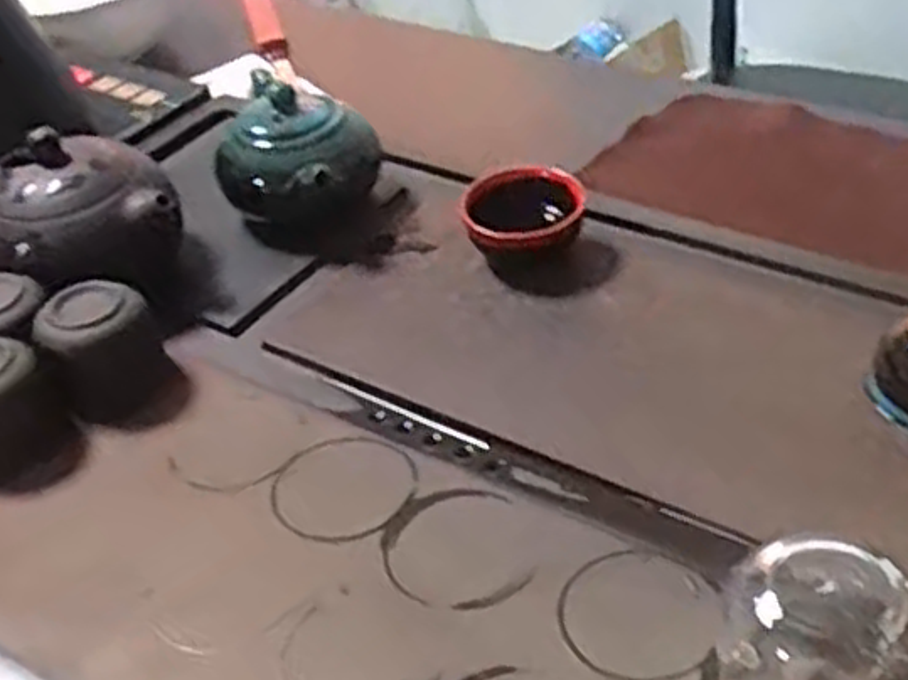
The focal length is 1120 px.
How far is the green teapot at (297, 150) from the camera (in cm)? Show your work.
Edge pixels: (225, 129), (369, 193)
True span ≈ 8.5 cm
Span in the image = √((369 − 225)² + (193 − 129)²) = 158 px
Distance = focal length × true span ÷ span in the image = 1120 × 8.5 ÷ 158 = 60.3 cm
